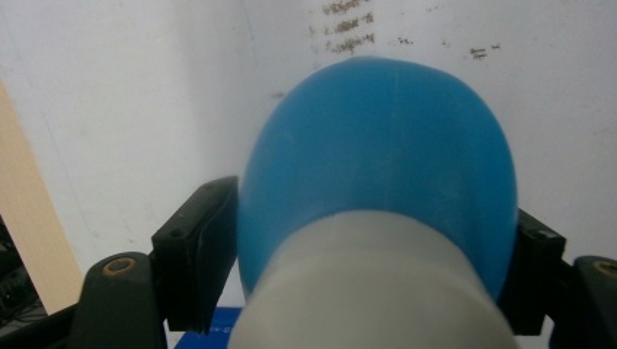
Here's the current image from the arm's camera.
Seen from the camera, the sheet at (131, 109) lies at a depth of 23cm.
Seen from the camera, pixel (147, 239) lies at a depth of 27cm.
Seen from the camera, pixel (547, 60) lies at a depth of 18cm.
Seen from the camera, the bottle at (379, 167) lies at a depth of 7cm.
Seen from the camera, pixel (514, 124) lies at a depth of 20cm.
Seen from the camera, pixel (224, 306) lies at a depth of 28cm.
